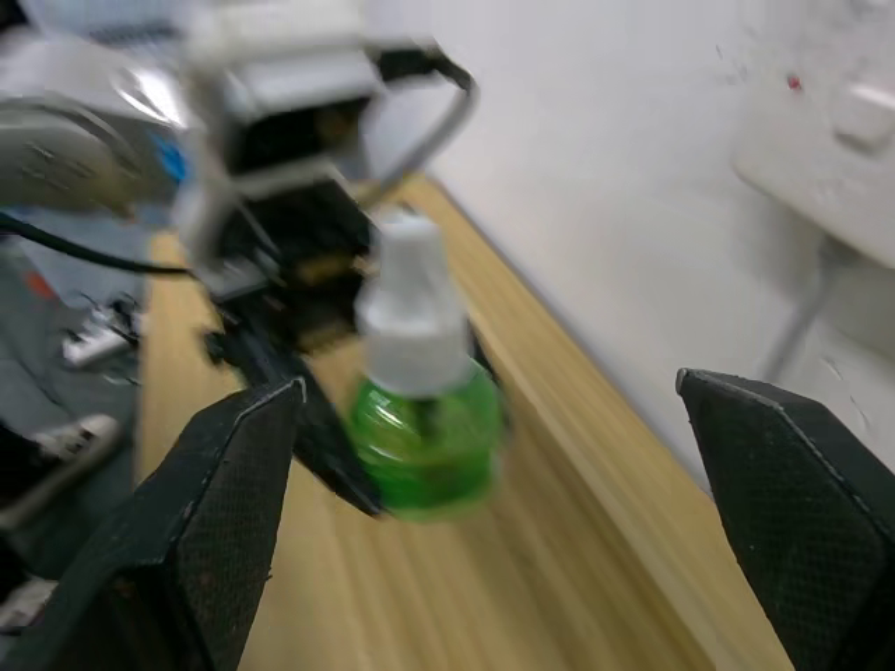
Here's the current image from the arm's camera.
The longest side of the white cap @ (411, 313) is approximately 4.8 cm.
